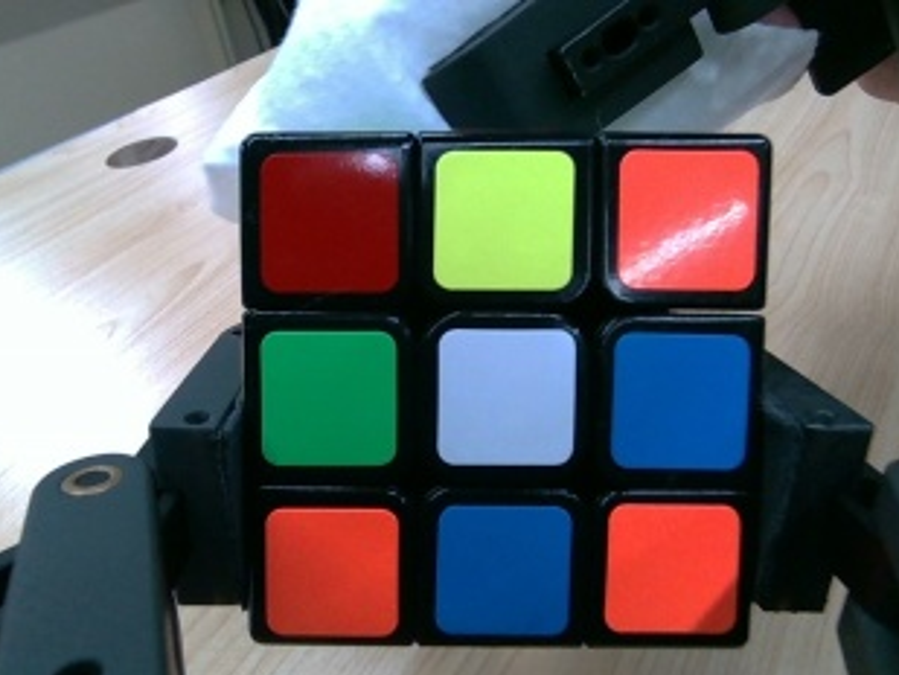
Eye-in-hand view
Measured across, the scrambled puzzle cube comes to 59mm.
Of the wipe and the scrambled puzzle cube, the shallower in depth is the scrambled puzzle cube.
